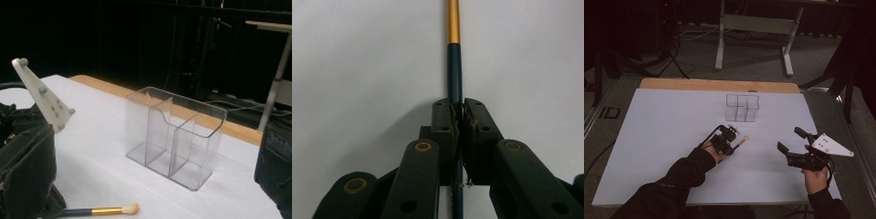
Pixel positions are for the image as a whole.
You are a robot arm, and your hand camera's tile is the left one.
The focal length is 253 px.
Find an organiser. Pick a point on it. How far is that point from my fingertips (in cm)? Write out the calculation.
Where the fingertips would meet: at (150, 141), depth ≈ 11.2 cm
Organiser: at (174, 137), depth ≈ 32.2 cm
Forward = object depth - fingertip depth = 32.2 - 11.2 = 21.0 cm
Right of the fingertips ≈ 4.7 cm
Down from the fingertips ≈ 0.6 cm
Straight-line distance = √(forward² + right² + down²) = √(21.0² + 4.7² + 0.6²) = 21.5 cm
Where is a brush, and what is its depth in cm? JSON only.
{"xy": [102, 211], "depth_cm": 29.5}
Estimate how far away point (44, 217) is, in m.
0.28
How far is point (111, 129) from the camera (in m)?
0.48
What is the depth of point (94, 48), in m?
1.62
